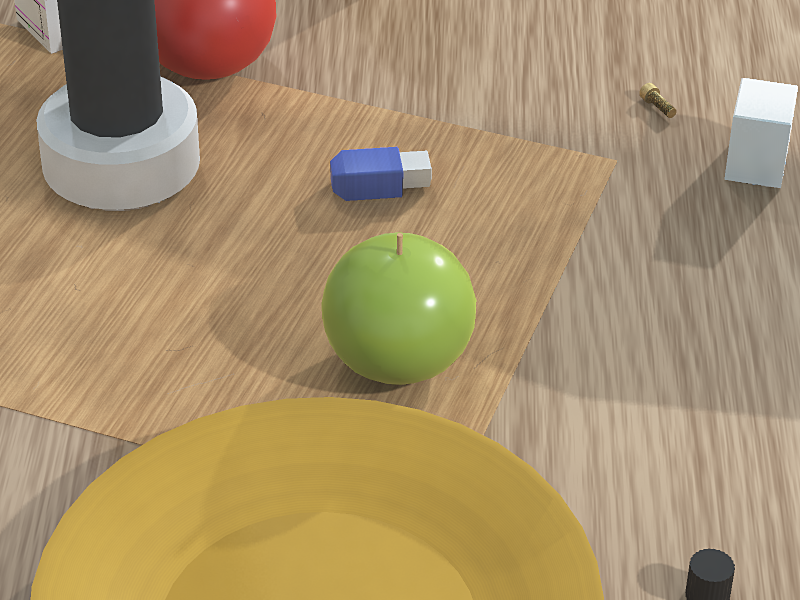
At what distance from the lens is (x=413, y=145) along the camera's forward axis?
41.40 inches

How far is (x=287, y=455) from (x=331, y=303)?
0.071 metres

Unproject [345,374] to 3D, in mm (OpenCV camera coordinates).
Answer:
(-24, 33, 921)

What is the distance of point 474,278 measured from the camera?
3.189ft

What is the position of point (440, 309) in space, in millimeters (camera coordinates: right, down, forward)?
(17, 4, 879)

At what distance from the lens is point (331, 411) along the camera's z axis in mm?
869

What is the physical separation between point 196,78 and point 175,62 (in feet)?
0.064

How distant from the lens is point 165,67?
1081mm

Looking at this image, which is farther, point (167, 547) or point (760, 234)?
point (760, 234)

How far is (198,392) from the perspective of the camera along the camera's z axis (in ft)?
2.988

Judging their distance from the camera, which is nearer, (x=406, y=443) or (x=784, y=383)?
(x=406, y=443)

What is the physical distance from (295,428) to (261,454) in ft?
0.060

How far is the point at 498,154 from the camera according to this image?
104.6cm

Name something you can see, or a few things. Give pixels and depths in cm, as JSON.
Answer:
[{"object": "plug", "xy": [378, 173], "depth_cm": 100.7}, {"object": "block", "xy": [760, 132], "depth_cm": 100.9}]

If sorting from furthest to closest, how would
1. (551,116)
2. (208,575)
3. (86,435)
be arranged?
(551,116) > (86,435) > (208,575)

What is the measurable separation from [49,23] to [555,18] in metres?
0.274

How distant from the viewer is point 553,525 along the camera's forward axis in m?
0.822

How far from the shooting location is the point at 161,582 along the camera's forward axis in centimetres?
81.9
